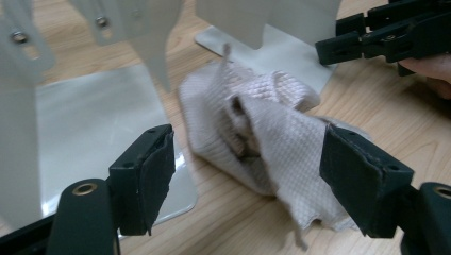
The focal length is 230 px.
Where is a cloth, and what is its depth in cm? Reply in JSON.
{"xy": [245, 143], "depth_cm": 14.4}
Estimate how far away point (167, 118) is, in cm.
17.8
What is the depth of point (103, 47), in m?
0.215
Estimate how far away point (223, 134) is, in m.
0.149
